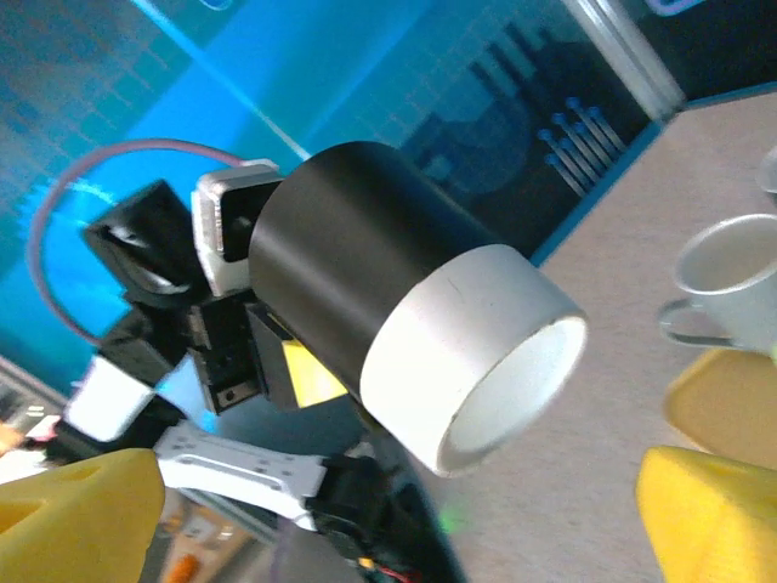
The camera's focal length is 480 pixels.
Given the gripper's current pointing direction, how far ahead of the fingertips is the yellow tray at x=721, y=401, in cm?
about 24.7 cm
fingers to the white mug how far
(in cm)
about 38.7 cm
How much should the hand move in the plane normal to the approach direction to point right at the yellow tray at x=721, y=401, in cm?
right: 27.5 cm, then down: 18.1 cm
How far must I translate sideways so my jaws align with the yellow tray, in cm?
right: 27.5 cm
